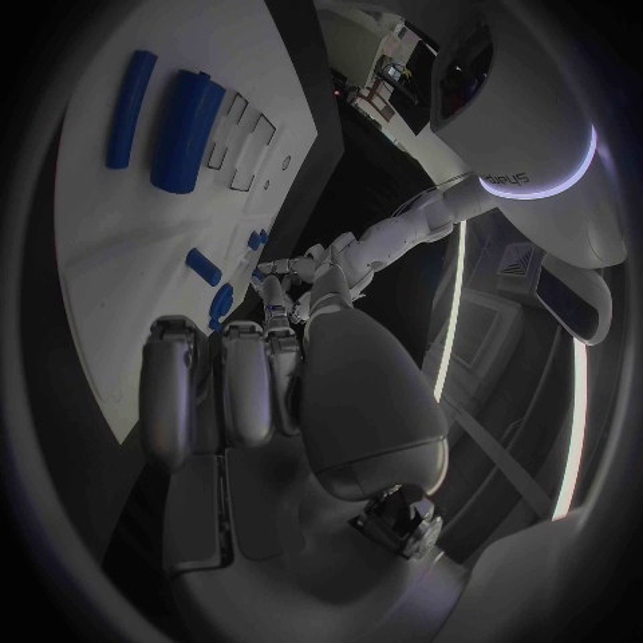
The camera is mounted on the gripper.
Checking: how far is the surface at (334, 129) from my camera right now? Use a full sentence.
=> The surface at (334, 129) sits 15.2 in from the camera.
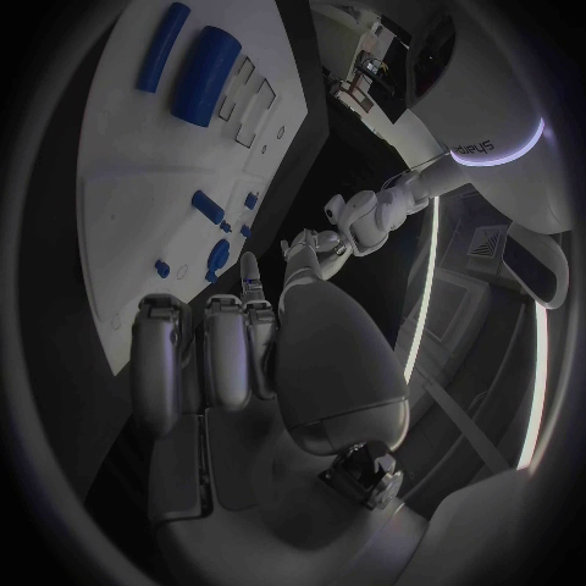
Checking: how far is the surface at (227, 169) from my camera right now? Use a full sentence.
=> The surface at (227, 169) sits 7.9 in from the camera.
